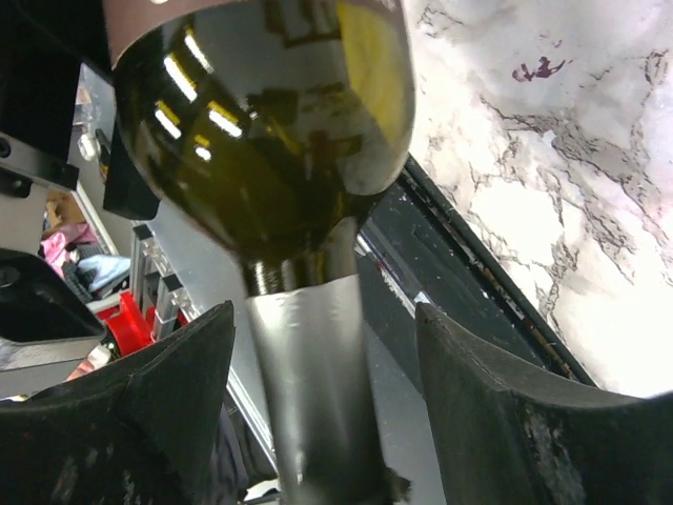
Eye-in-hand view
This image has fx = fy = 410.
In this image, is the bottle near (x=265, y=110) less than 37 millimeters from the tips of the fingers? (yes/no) no
